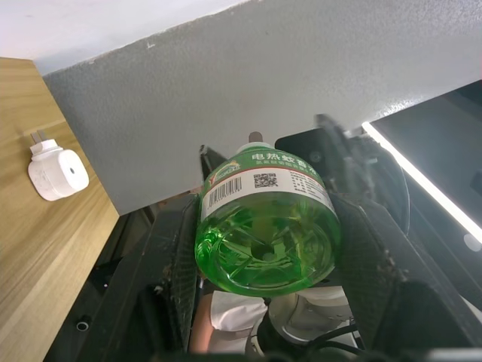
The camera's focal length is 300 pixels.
Could you tell me whether the heater seen at column 56, row 170 would fit into a gap 10 centimetres wide? Answer yes or no.

yes

Depth reading at the heater seen at column 56, row 170?

34.8 centimetres

